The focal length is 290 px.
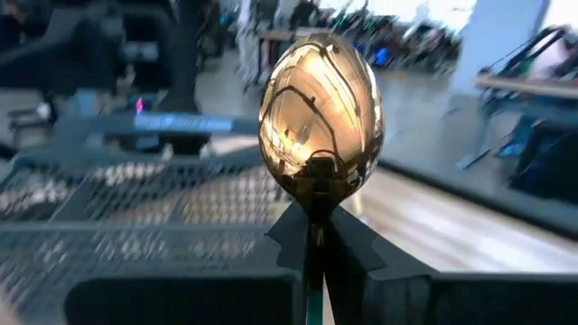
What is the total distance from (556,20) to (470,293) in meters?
4.189

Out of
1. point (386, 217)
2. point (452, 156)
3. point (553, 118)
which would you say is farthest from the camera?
point (452, 156)

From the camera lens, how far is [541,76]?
2159 mm

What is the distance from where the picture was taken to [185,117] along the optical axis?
0.331 meters

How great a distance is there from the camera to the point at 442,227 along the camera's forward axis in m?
0.479

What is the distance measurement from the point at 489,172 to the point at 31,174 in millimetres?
2795

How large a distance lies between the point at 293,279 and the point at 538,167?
2709 mm

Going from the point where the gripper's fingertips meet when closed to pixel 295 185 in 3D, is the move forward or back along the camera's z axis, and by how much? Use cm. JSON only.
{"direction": "back", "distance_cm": 2.2}

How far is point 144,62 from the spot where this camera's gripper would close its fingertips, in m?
0.208

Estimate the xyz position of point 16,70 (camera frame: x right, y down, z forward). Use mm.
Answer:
(-170, -56, 182)

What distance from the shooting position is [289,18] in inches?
148.46

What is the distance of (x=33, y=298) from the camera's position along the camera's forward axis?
305 millimetres

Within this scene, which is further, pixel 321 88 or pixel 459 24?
pixel 459 24

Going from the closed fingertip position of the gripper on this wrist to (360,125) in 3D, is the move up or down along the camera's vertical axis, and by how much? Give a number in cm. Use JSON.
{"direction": "up", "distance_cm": 2.9}

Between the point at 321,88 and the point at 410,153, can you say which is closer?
the point at 321,88

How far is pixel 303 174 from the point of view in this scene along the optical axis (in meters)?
0.086

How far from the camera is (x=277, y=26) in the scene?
12.593ft

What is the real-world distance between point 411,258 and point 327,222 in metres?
0.027

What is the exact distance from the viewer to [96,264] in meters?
0.293

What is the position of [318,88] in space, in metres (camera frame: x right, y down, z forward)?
(0.009, -0.021, 0.085)

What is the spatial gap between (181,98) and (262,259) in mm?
510

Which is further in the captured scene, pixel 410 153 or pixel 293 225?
pixel 410 153

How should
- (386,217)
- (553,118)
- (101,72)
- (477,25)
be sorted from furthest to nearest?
(477,25)
(553,118)
(386,217)
(101,72)

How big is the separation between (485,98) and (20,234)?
9.335 ft

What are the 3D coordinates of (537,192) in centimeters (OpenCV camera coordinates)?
(182.3, 23.6, 211.8)

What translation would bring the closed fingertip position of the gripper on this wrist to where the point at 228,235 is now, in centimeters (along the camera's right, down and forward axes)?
(-6.9, 5.5, 17.9)

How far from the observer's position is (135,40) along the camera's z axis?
0.231 metres
